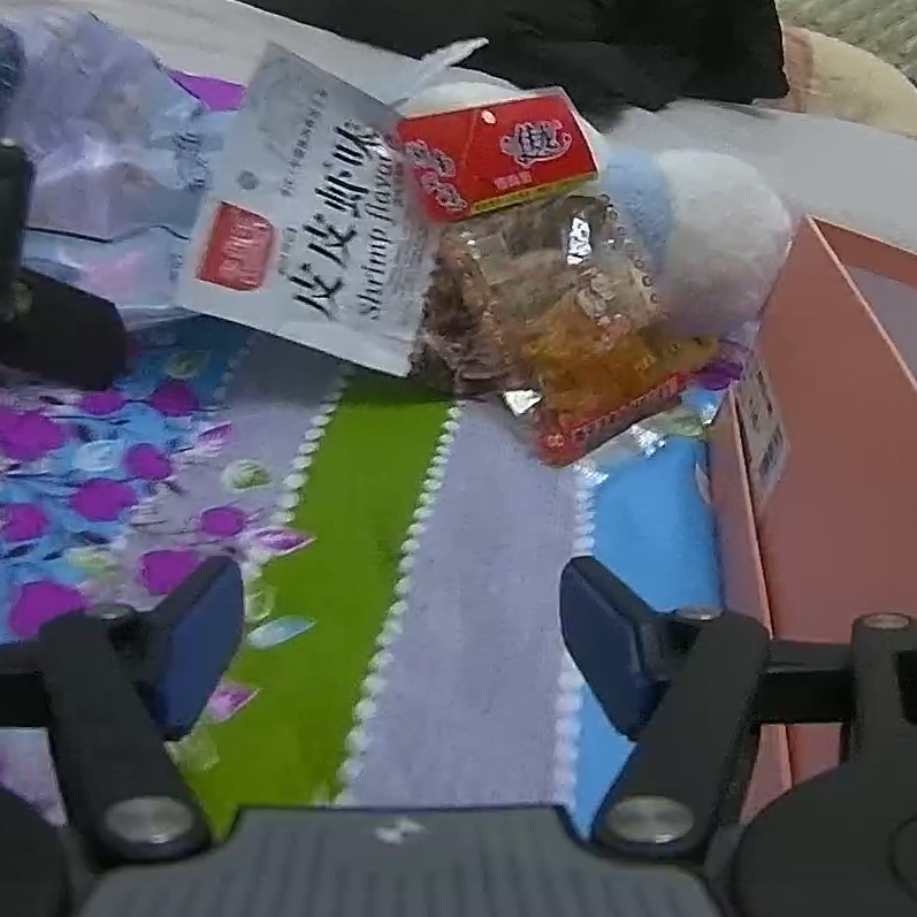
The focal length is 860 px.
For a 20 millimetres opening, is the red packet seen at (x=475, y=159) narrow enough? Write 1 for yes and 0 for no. 0
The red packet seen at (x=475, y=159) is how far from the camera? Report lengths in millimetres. 362
